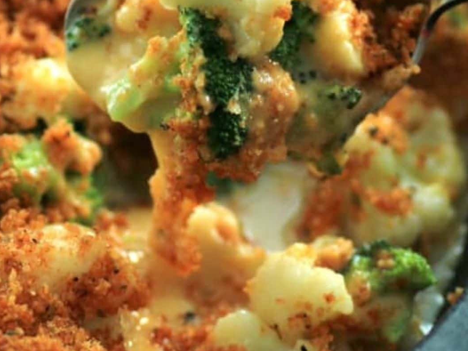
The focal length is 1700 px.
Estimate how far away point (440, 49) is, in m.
0.470
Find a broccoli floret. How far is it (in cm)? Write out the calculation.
Location: (220, 83)
Edges: (199, 11), (236, 151)
Span in the image = √((236 - 199)² + (151 - 11)²) = 145 px
Real span ≈ 3.1 cm
Depth = focal length · real span / span in the image = 1700 · 3.1 / 145 = 36.3 cm
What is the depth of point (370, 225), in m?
0.437
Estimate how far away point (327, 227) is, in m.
0.443
